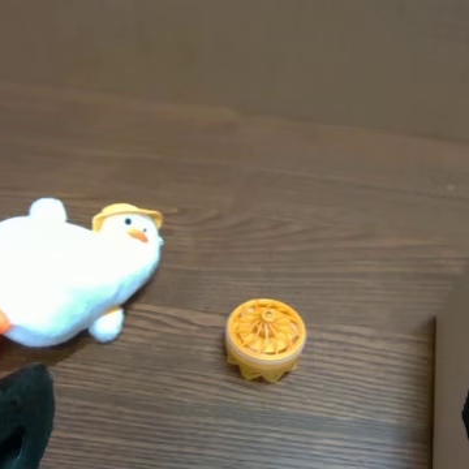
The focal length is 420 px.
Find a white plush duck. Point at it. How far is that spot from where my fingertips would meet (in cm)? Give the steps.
Where the fingertips would meet: at (257, 385), depth ≈ 9.5 cm
White plush duck: at (47, 275), depth ≈ 23.5 cm
Ahead = object depth − fingertip depth = 23.5 − 9.5 = 14.0 cm
Right of the fingertips ≈ -11.9 cm
Down from the fingertips ≈ -1.2 cm
Distance = √(ahead² + right² + down²) = √(14.0² + (-11.9)² + (-1.2)²) = 18.4 cm
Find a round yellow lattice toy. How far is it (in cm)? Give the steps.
Location: (265, 327)
Opposite edges: (225, 335), (304, 344)
Apparent size = √((304 − 225)² + (344 − 335)²) = 80 px
Physical size ≈ 5.0 cm
Depth = focal length × physical size ÷ apparent size = 420 × 5.0 ÷ 80 = 26.2 cm
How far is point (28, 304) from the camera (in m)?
0.230
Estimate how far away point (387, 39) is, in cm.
52.8
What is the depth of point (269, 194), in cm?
43.8
